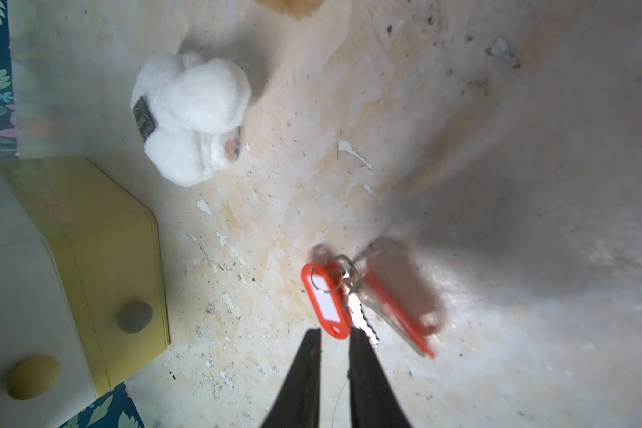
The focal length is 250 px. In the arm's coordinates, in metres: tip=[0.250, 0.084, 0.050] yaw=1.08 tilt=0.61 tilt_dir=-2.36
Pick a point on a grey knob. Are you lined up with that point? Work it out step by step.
Grey knob: at (136, 312)
Spot straight below the gripper: (373, 286)
Gap right in the image ≈ -0.239 m
Gap up in the image ≈ -0.100 m
Image right, in the arm's axes = (cos(yaw), sin(yaw)) = (cos(1.08), sin(1.08)) = (0.471, 0.882)
Image up, in the arm's axes = (-sin(yaw), cos(yaw)) = (-0.882, 0.471)
Move = gap right * image right + gap up * image up = -0.239 * (0.471, 0.882) + (-0.100) * (-0.882, 0.471) = (-0.024, -0.258) m
New position = tip + move = (0.250, 0.084) + (-0.024, -0.258) = (0.226, -0.174) m
Distance to move = sqrt((-0.024)^2 + (-0.258)^2) = 0.259 m
Lined up (within 0.02 m)? 0.259 >= 0.02, so no
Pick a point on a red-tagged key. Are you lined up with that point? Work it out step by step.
Red-tagged key: at (327, 300)
Spot straight below the gripper: (373, 286)
Gap right in the image ≈ -0.024 m
Gap up in the image ≈ -0.014 m
Image right, in the arm's axes = (cos(yaw), sin(yaw)) = (cos(1.08), sin(1.08)) = (0.471, 0.882)
Image up, in the arm's axes = (-sin(yaw), cos(yaw)) = (-0.882, 0.471)
Move = gap right * image right + gap up * image up = -0.024 * (0.471, 0.882) + (-0.014) * (-0.882, 0.471) = (0.001, -0.028) m
New position = tip + move = (0.250, 0.084) + (0.001, -0.028) = (0.251, 0.056) m
Distance to move = sqrt(0.001^2 + (-0.028)^2) = 0.028 m
Lined up (within 0.02 m)? 0.028 >= 0.02, so no
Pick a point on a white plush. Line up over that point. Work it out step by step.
White plush: at (197, 93)
Spot straight below the gripper: (373, 286)
Gap right in the image ≈ -0.076 m
Gap up in the image ≈ 0.089 m
Image right, in the arm's axes = (cos(yaw), sin(yaw)) = (cos(1.08), sin(1.08)) = (0.471, 0.882)
Image up, in the arm's axes = (-sin(yaw), cos(yaw)) = (-0.882, 0.471)
Move = gap right * image right + gap up * image up = -0.076 * (0.471, 0.882) + 0.089 * (-0.882, 0.471) = (-0.114, -0.025) m
New position = tip + move = (0.250, 0.084) + (-0.114, -0.025) = (0.136, 0.059) m
Distance to move = sqrt((-0.114)^2 + (-0.025)^2) = 0.117 m
Lined up to begin with (within 0.02 m)? 0.117 >= 0.02, so no
